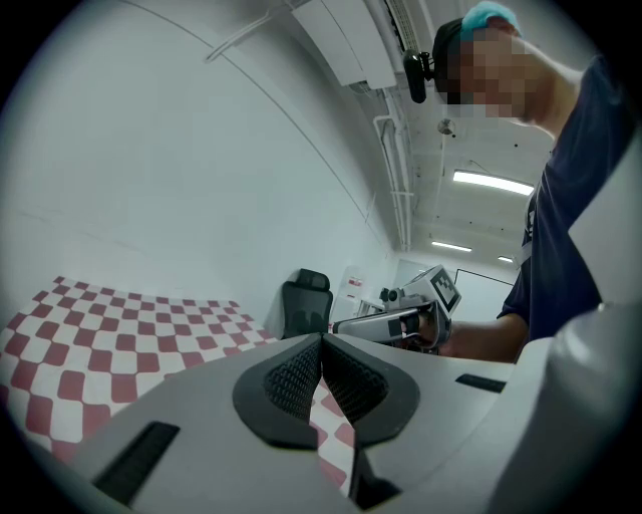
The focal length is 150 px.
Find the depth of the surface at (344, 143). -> 58.6 in or so.
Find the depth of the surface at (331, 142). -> 51.8 in or so.
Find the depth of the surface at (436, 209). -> 136.6 in or so.
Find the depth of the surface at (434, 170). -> 95.2 in or so.
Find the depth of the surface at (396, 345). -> 6.4 in or so.
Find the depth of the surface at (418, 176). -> 110.1 in or so.
